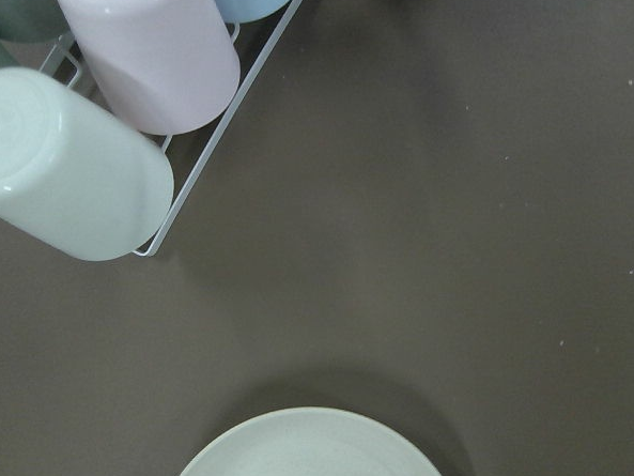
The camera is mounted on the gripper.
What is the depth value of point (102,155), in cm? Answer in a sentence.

The distance between the lens and point (102,155) is 21.4 cm.

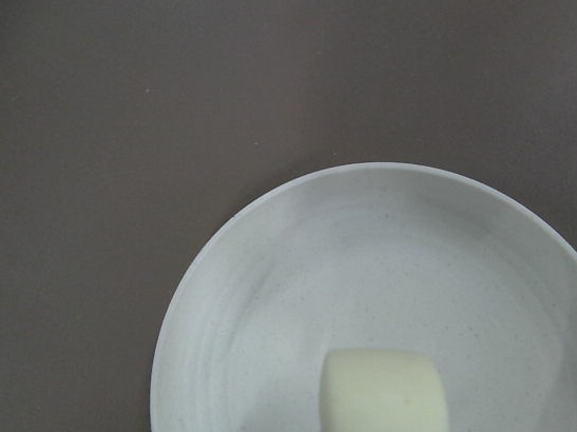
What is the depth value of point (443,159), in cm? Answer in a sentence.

The distance between the lens and point (443,159) is 23.3 cm.

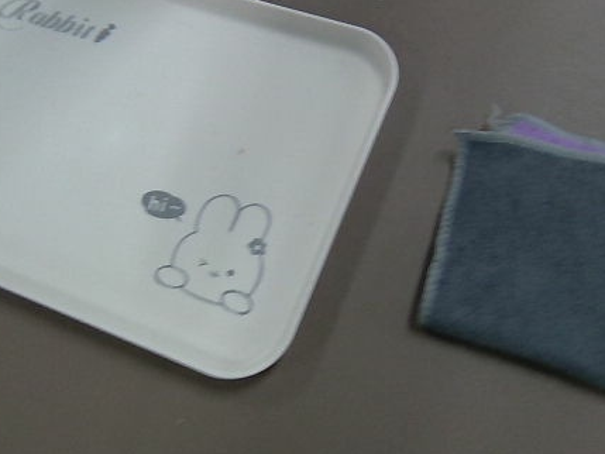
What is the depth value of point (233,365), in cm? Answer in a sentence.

The distance between the lens and point (233,365) is 34.8 cm.

